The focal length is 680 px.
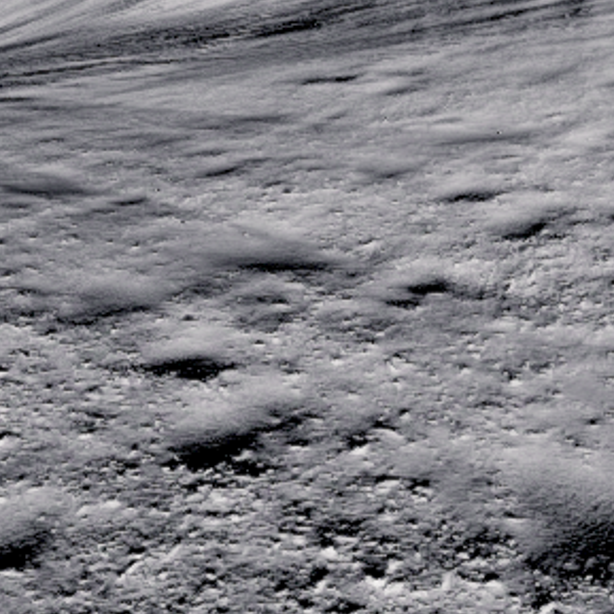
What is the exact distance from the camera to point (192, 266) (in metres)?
6.65

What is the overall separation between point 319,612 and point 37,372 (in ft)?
9.76

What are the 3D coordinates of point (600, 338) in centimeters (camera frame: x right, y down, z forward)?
(216, 29, 532)

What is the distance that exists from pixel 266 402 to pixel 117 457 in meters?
1.08

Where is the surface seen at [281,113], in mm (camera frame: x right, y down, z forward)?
(-481, -3043, 11942)

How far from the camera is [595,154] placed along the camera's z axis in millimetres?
8479

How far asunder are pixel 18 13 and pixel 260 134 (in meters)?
66.6

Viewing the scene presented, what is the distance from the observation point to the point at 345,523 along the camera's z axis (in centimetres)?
355

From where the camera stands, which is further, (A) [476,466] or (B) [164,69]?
(B) [164,69]

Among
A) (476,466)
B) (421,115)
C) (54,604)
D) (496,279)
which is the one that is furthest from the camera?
(421,115)

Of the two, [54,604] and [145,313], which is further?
[145,313]

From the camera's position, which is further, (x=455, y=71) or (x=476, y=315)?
(x=455, y=71)

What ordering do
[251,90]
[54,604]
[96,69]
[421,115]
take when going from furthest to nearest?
1. [96,69]
2. [251,90]
3. [421,115]
4. [54,604]

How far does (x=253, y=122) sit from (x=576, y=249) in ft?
21.5

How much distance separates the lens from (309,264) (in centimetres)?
668

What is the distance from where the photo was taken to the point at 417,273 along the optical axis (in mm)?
6446

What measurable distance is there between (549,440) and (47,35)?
143 ft

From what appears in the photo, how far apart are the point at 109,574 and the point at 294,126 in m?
8.93

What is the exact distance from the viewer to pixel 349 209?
7817 mm

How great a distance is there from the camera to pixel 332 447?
164 inches

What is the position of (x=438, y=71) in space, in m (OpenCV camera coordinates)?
(2.16, -3.84, 12.77)

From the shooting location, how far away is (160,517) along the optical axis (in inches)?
141

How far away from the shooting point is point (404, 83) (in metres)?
12.4
